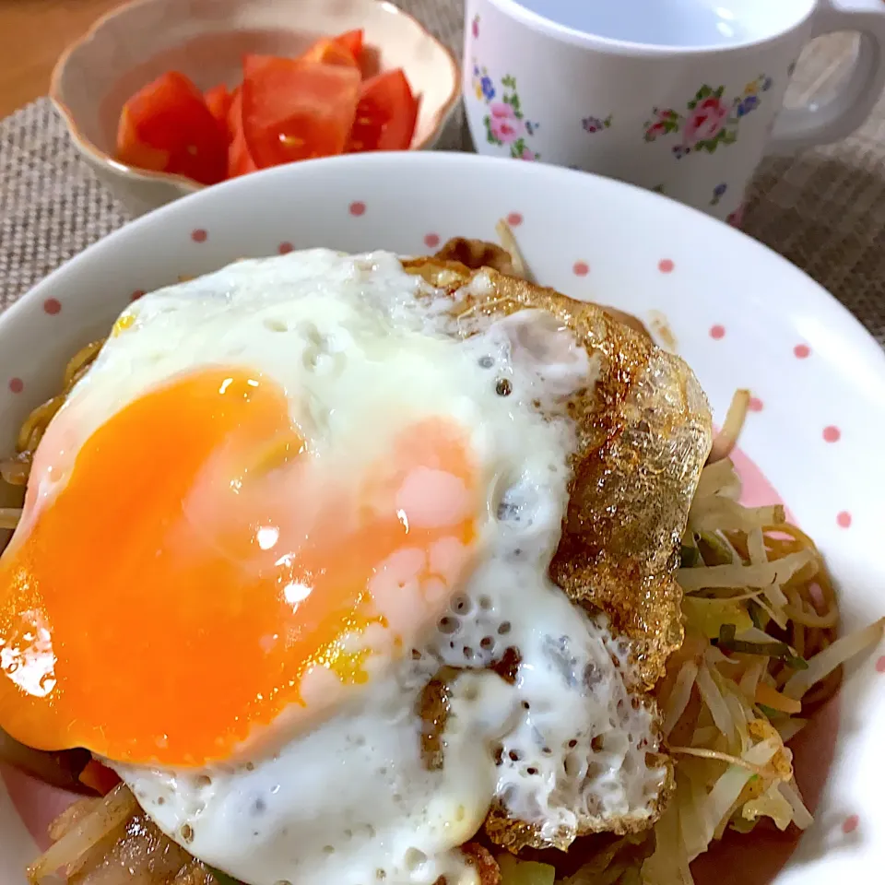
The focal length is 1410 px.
Set the gripper width for the sliced tomato in bowl at x=297, y=108: how wide is it?
Roughly 3.2 cm
What's the camera's distance to the sliced tomato in bowl at x=297, y=108?
Roughly 37.9 cm
